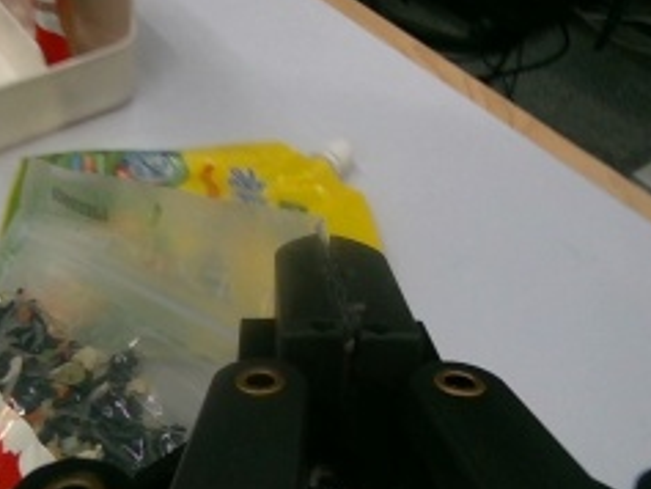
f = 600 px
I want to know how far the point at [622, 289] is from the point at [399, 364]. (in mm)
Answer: 308 millimetres
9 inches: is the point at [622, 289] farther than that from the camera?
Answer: yes
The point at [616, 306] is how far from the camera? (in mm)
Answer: 337 millimetres
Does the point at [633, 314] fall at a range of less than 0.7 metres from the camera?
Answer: yes
